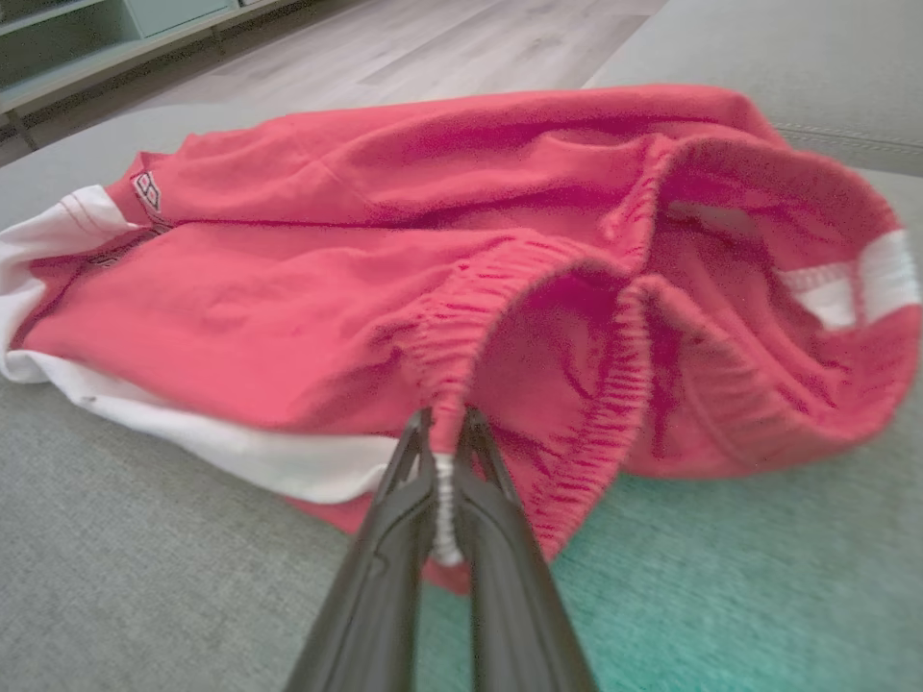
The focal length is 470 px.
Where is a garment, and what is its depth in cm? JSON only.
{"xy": [574, 260], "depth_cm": 10.1}
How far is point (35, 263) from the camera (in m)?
0.19
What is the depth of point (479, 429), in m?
0.09
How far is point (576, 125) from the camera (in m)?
0.15
